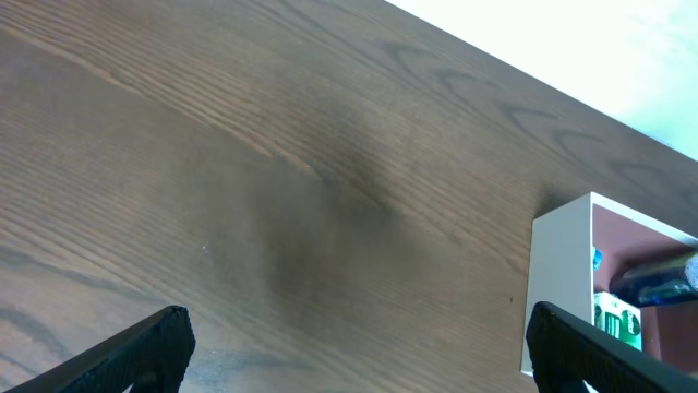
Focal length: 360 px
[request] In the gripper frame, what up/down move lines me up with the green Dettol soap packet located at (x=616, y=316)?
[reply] 22.4 cm down
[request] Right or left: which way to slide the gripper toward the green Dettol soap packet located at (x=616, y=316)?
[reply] Right!
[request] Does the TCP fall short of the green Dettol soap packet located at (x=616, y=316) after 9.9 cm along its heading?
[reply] Yes
